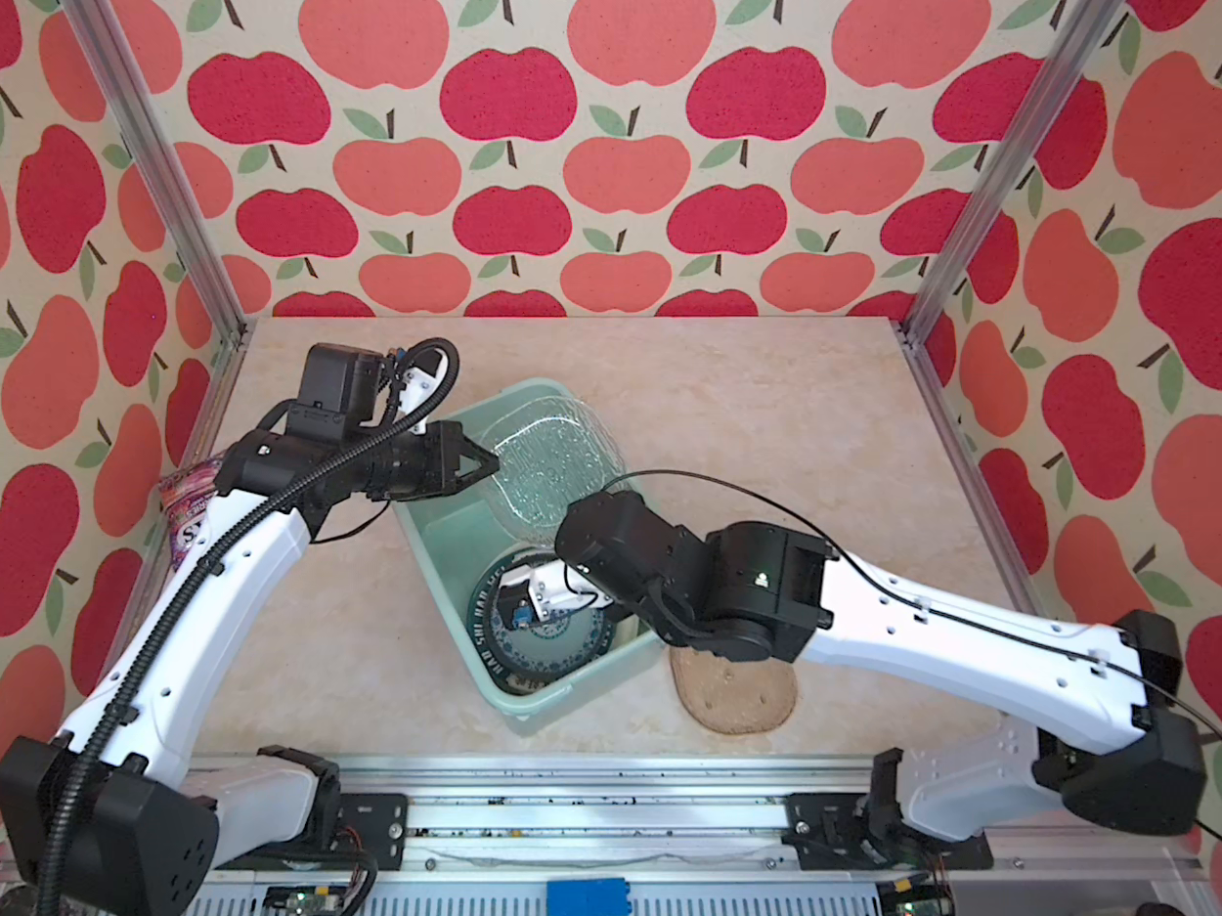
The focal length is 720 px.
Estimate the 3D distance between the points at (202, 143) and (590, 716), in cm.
92.2
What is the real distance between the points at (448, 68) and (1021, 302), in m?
0.855
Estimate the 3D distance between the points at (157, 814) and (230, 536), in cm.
16.3
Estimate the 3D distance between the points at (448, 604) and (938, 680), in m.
0.436
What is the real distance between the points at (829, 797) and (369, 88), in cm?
102.1
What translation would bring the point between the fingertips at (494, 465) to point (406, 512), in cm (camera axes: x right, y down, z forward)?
-9.9, 5.6, 4.3
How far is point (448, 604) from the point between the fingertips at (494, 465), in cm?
14.6
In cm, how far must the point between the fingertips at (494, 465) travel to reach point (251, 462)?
27.4
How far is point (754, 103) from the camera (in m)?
0.984
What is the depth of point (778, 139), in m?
1.020
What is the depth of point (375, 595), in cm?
93.0
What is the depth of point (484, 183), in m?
1.079
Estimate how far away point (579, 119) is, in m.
1.004
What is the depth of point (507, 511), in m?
0.717
